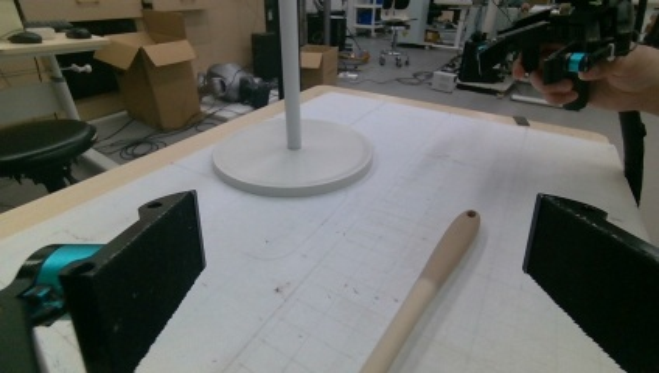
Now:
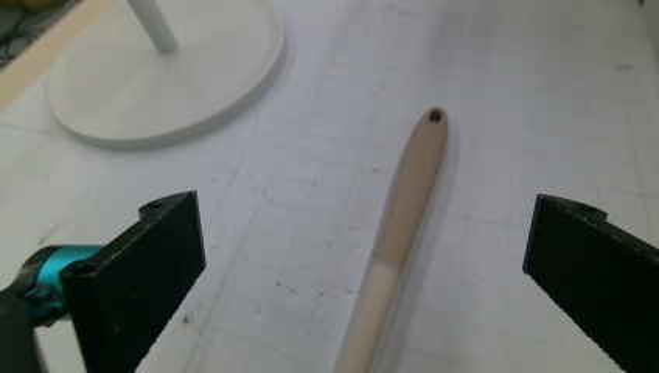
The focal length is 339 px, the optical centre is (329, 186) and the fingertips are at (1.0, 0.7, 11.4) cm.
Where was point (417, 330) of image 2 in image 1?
[444, 332]
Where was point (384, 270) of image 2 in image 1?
[426, 283]
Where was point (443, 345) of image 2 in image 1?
[463, 347]
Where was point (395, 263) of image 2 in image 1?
[435, 281]
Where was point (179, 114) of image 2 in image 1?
[295, 180]
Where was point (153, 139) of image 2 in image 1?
[274, 189]
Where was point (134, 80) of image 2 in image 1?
[269, 158]
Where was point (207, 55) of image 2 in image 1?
[319, 155]
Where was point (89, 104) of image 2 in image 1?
[238, 164]
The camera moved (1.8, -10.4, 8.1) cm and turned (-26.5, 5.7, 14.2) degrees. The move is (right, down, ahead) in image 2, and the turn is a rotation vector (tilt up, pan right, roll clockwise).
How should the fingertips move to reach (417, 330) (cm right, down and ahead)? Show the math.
Same point in image 1: (444, 332)
Lens distortion: small
Corrected for the turn = (444, 332) rotated by (26.5, -5.7, -14.2) degrees = (412, 142)
Disparity in y = 142 − 330 = -188 px
Pixels from centre = 142 − 186 = -44 px
Depth = (focal length × move down − pixels from centre × move ahead) ÷ disparity = (339 × (-10.4) − (-44) × 8.1) ÷ (-188) = (-3525.6 − (-356.4)) ÷ (-188) = -3169.2 ÷ (-188) = 16.9 cm
Right of the camera = (x − centre x) × depth ÷ focal length = (417 − 329) × 16.9 ÷ 339 = 4.4 cm
Down from the camera = (y − centre y) × depth ÷ focal length = (330 − 186) × 16.9 ÷ 339 = 7.2 cm
Offset = (right, down, depth) − fingertips = (4.4, 7.2, 16.9) − (1.0, 0.7, 11.4) = (3.4, 6.5, 5.5) cm
Would the fingertips close on that exact spot? no
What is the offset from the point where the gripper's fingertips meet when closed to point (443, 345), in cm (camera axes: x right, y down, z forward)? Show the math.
Same point in image 1: (463, 347)
Lens distortion: small
Corrected for the turn = (463, 347) rotated by (26.5, -5.7, -14.2) degrees = (429, 150)
Disparity in y = 150 − 345 = -195 px
Pixels from centre = 150 − 186 = -36 px
Depth = (focal length × move down − pixels from centre × move ahead) ÷ disparity = (339 × (-10.4) − (-36) × 8.1) ÷ (-195) = (-3525.6 − (-291.6)) ÷ (-195) = -3234 ÷ (-195) = 16.6 cm
Right of the camera = (x − centre x) × depth ÷ focal length = (443 − 329) × 16.6 ÷ 339 = 5.6 cm
Down from the camera = (y − centre y) × depth ÷ focal length = (345 − 186) × 16.6 ÷ 339 = 7.8 cm
Offset = (right, down, depth) − fingertips = (5.6, 7.8, 16.6) − (1.0, 0.7, 11.4) = (4.6, 7.1, 5.2) cm
Would the fingertips close on that exact spot? no
